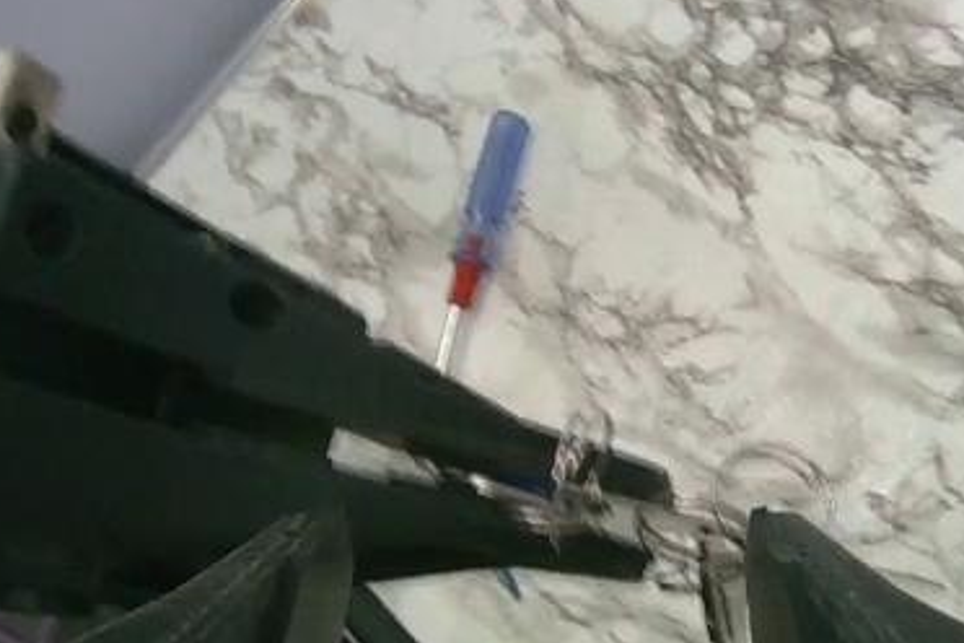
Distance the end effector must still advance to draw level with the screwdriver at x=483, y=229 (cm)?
~36.8 cm

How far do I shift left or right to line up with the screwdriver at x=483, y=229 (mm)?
Left: 52 mm

